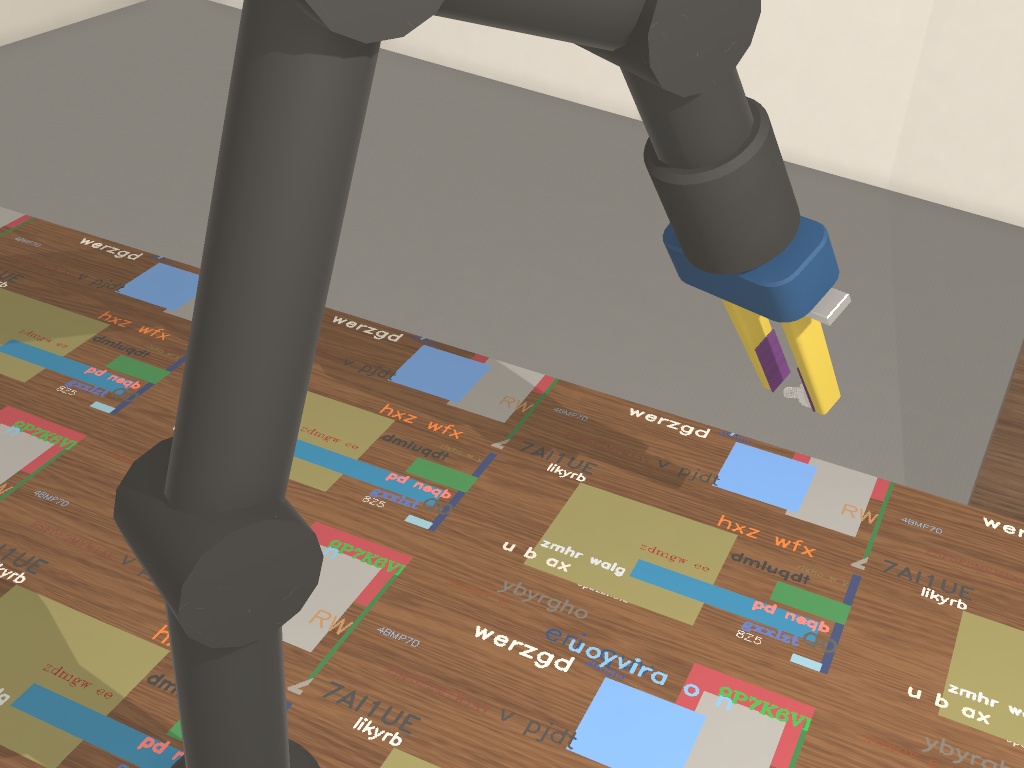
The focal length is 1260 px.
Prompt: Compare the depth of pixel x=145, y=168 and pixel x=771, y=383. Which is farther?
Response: pixel x=145, y=168

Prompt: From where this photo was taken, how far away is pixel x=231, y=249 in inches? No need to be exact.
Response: 16 inches

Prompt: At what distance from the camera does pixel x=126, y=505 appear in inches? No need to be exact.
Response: 18 inches

